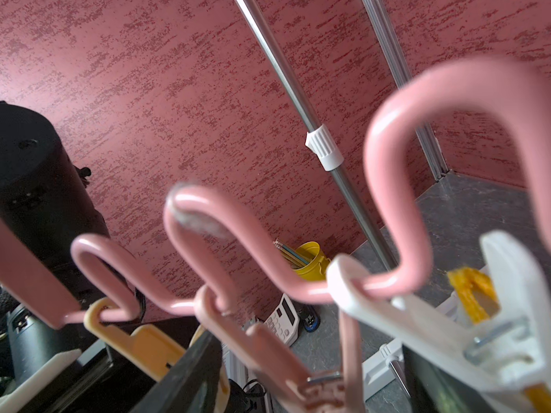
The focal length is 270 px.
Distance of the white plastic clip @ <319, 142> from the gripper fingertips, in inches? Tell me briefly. Straight-line range from the fingertips to the white plastic clip @ <319, 142>: 9.8 inches.
